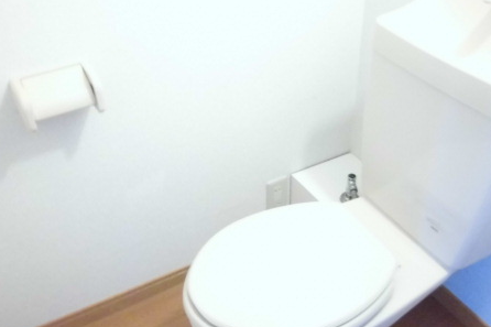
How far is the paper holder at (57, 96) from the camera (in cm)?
105.2
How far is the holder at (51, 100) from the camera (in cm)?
105.2
